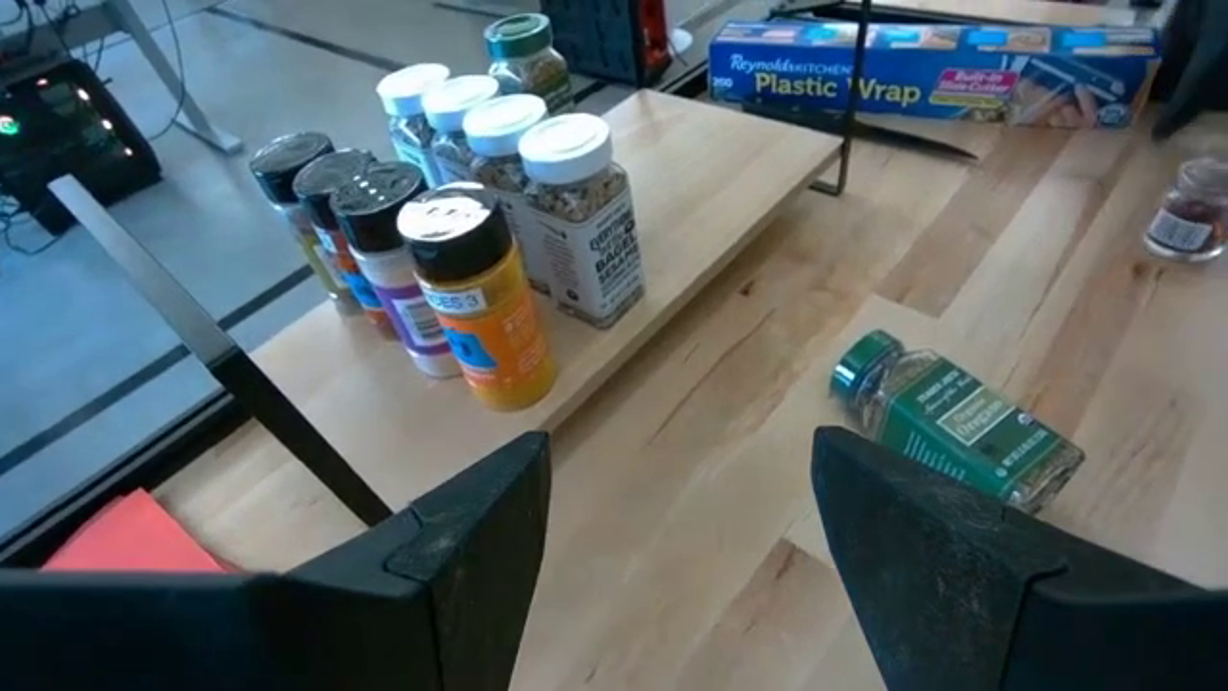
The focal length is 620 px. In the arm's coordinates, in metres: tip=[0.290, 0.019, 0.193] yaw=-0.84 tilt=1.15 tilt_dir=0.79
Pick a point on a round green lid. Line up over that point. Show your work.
Round green lid: at (875, 344)
Spot straight below the gripper: below the picture
Error right in the picture ≈ 0.106 m
Error up in the picture ≈ 0.169 m
Picture right, in the arm's axes = (cos(yaw), sin(yaw)) = (cos(-0.84), sin(-0.84)) = (0.667, -0.745)
Picture up, in the arm's axes = (-sin(yaw), cos(yaw)) = (0.745, 0.667)
Move = error right · picture right + error up · picture up = 0.106 · (0.667, -0.745) + 0.169 · (0.745, 0.667) = (0.197, 0.034) m
Target = tip + move = (0.290, 0.019) + (0.197, 0.034) = (0.487, 0.053) m
Distance to move = √(0.197² + 0.034²) = 0.200 m
Lined up already (within 0.02 m)? 0.200 ≥ 0.02, so no
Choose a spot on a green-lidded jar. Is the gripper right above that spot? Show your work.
Green-lidded jar: at (931, 413)
Spot straight below the gripper: below the picture
Error right in the picture ≈ 0.117 m
Error up in the picture ≈ 0.120 m
Picture right, in the arm's axes = (cos(yaw), sin(yaw)) = (cos(-0.84), sin(-0.84)) = (0.667, -0.745)
Picture up, in the arm's axes = (-sin(yaw), cos(yaw)) = (0.745, 0.667)
Move = error right · picture right + error up · picture up = 0.117 · (0.667, -0.745) + 0.120 · (0.745, 0.667) = (0.167, -0.007) m
Target = tip + move = (0.290, 0.019) + (0.167, -0.007) = (0.457, 0.012) m
Distance to move = √(0.167² + (-0.007)²) = 0.167 m
Lined up (within 0.02 m)? 0.167 ≥ 0.02, so no
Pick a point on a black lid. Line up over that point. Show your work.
Black lid: at (292, 150)
Spot straight below the gripper: below the picture
Error right in the picture ≈ -0.196 m
Error up in the picture ≈ 0.251 m
Picture right, in the arm's axes = (cos(yaw), sin(yaw)) = (cos(-0.84), sin(-0.84)) = (0.667, -0.745)
Picture up, in the arm's axes = (-sin(yaw), cos(yaw)) = (0.745, 0.667)
Move = error right · picture right + error up · picture up = -0.196 · (0.667, -0.745) + 0.251 · (0.745, 0.667) = (0.056, 0.313) m
Target = tip + move = (0.290, 0.019) + (0.056, 0.313) = (0.346, 0.332) m
Distance to move = √(0.056² + 0.313²) = 0.318 m
Lined up already (within 0.02 m)? 0.318 ≥ 0.02, so no
